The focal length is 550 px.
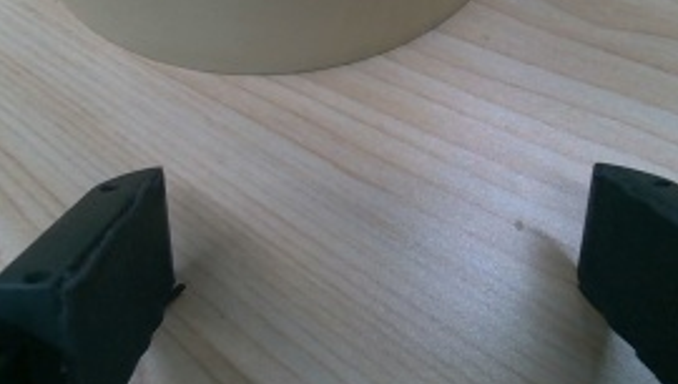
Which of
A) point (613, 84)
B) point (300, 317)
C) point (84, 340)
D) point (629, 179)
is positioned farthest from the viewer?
point (613, 84)

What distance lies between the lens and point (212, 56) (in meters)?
0.119

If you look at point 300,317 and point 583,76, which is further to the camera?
point 583,76

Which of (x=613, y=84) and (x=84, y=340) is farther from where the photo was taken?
(x=613, y=84)

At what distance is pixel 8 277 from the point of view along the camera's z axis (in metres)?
0.056

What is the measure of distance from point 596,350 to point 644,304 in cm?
2.7

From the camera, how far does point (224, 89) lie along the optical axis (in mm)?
123

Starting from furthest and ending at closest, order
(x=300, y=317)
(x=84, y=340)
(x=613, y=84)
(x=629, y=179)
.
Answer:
(x=613, y=84) > (x=300, y=317) > (x=629, y=179) > (x=84, y=340)

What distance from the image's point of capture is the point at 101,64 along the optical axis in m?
0.126

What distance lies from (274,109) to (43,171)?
5.0 cm

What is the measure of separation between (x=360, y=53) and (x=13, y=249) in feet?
0.272

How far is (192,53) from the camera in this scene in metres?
0.119

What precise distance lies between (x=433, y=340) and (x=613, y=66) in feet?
0.258

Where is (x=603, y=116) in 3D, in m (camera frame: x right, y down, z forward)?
(0.059, -0.017, 0.121)

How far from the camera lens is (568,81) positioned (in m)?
0.125

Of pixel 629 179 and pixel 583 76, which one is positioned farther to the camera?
pixel 583 76

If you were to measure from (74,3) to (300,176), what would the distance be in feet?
0.223

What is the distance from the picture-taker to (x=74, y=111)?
12.0cm

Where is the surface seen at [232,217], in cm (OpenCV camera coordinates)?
(-2.1, 0.5, 11.0)

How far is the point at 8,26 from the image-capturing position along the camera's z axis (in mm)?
130

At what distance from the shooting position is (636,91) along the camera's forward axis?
125 mm

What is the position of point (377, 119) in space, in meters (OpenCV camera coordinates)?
(0.009, -0.016, 0.120)

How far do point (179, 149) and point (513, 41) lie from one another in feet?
0.270
